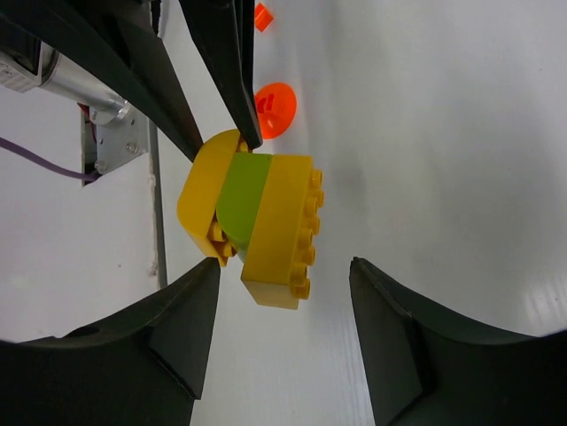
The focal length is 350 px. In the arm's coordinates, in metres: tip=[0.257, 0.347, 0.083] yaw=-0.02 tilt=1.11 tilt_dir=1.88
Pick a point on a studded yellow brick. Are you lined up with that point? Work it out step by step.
Studded yellow brick: pixel (283, 231)
Going straight down, the gripper lands at: (283, 268)
Gap right in the picture ≈ 0.007 m
Gap up in the picture ≈ 0.014 m
Picture right, in the arm's axes = (cos(yaw), sin(yaw)) = (cos(-0.02), sin(-0.02)) = (1.000, -0.020)
Picture up, in the arm's axes = (-sin(yaw), cos(yaw)) = (0.020, 1.000)
Move = gap right × picture right + gap up × picture up = 0.007 × (1.000, -0.020) + 0.014 × (0.020, 1.000) = (0.007, 0.014) m
Goal = tip + move = (0.257, 0.347) + (0.007, 0.014) = (0.264, 0.361) m
Length of the move = √(0.007² + 0.014²) = 0.016 m
Lined up (within 0.02 m)? 0.016 < 0.02, so yes
